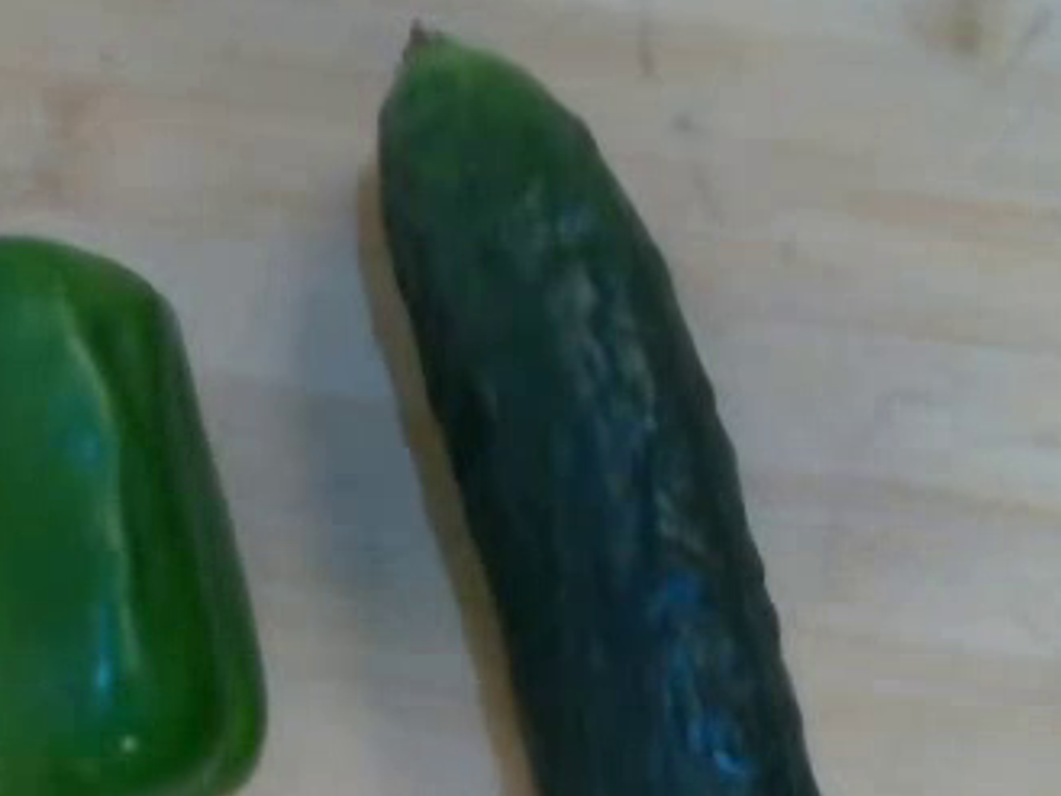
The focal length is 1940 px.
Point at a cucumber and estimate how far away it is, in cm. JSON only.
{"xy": [562, 375], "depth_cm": 26.4}
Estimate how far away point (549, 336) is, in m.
0.266
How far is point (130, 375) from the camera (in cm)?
26.3
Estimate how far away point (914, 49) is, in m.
0.312
